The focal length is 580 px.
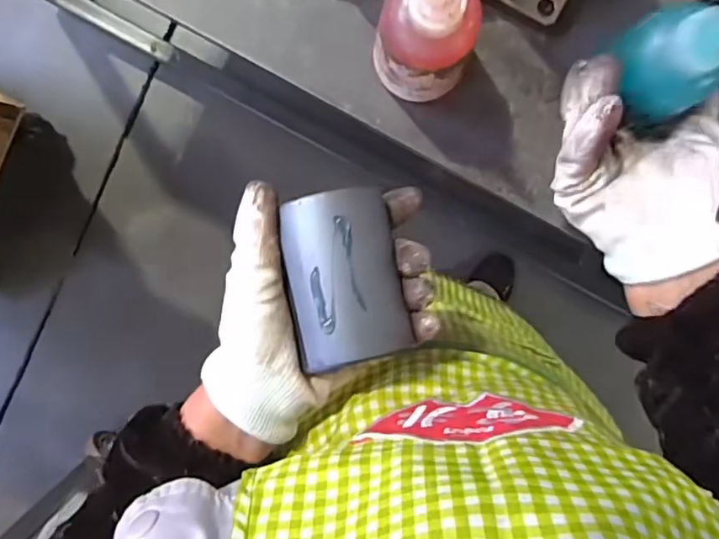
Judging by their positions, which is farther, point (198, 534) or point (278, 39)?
point (278, 39)

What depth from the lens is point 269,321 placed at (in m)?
0.310

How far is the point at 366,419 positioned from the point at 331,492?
86 mm

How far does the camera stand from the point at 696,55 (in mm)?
302

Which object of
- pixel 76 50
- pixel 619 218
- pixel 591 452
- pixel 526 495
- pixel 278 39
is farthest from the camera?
pixel 76 50

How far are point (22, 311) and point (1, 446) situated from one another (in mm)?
326

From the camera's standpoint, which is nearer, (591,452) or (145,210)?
(591,452)

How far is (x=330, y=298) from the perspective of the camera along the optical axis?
1.003ft

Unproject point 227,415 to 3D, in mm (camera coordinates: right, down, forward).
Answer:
(-73, 80, 316)

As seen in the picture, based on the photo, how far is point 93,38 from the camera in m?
1.212

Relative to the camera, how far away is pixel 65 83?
1.228 m

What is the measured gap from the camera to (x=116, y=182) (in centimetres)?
127.4

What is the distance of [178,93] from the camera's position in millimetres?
1224

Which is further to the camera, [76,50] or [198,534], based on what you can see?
[76,50]

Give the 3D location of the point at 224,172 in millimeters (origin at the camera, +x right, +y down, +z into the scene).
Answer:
(-301, -213, 1289)

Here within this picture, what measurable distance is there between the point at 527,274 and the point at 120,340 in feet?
3.036

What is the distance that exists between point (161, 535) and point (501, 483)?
14.0 cm

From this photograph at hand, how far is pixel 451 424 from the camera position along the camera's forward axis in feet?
0.994

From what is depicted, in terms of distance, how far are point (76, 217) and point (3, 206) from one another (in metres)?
0.150

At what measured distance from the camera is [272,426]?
12.77 inches

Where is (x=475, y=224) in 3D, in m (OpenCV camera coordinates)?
(0.245, -0.095, 1.252)

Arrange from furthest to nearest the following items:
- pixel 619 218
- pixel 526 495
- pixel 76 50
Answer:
pixel 76 50, pixel 619 218, pixel 526 495

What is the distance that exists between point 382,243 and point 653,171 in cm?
16.7
